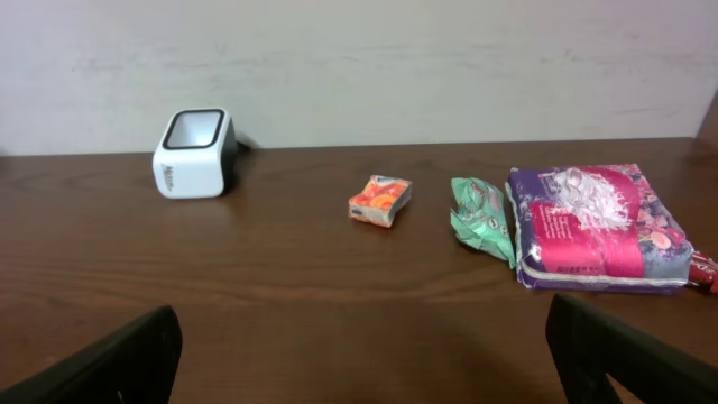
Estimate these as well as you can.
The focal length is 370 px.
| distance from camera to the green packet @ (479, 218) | 14.1 inches |
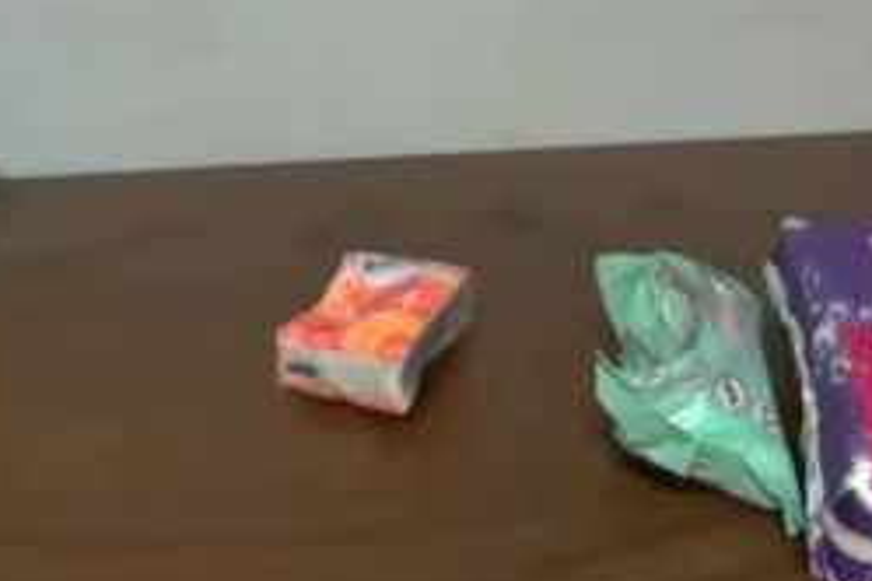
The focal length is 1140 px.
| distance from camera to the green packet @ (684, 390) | 13.9 inches |
